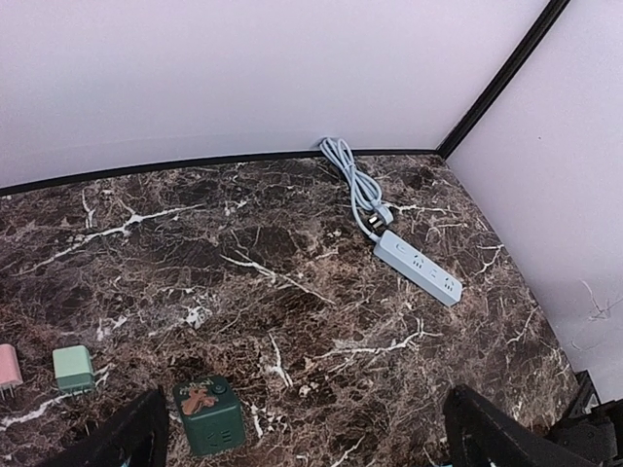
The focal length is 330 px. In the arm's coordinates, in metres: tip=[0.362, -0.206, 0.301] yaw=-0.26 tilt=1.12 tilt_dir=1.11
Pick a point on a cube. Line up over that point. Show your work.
Cube: pixel (72, 360)
Spot straight below the gripper: (217, 437)
Error right in the picture: about -0.160 m
Error up in the picture: about 0.052 m
Picture right, in the arm's axes = (cos(yaw), sin(yaw)) = (cos(-0.26), sin(-0.26)) = (0.966, -0.257)
Picture up, in the arm's axes = (-sin(yaw), cos(yaw)) = (0.257, 0.966)
Move = error right * picture right + error up * picture up = -0.160 * (0.966, -0.257) + 0.052 * (0.257, 0.966) = (-0.141, 0.091) m
Goal = tip + move = (0.362, -0.206) + (-0.141, 0.091) = (0.221, -0.115) m
Length of the move = sqrt((-0.141)^2 + 0.091^2) = 0.168 m
Already lined up (within 0.02 m)? 0.168 >= 0.02, so no
